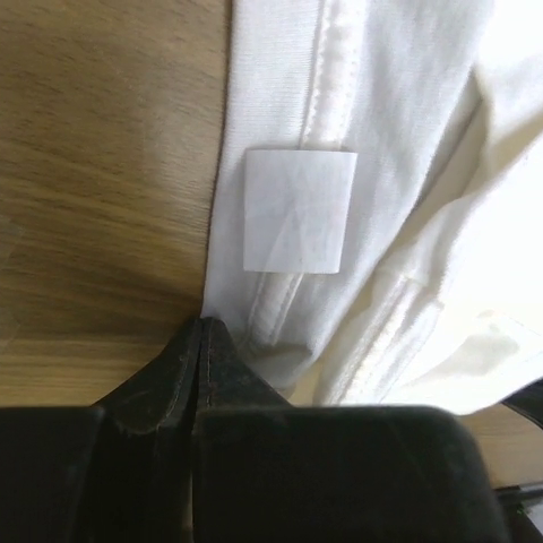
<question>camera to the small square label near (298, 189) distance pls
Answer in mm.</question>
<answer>Approx. 117 mm</answer>
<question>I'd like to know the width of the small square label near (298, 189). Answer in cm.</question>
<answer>Approx. 2.8 cm</answer>
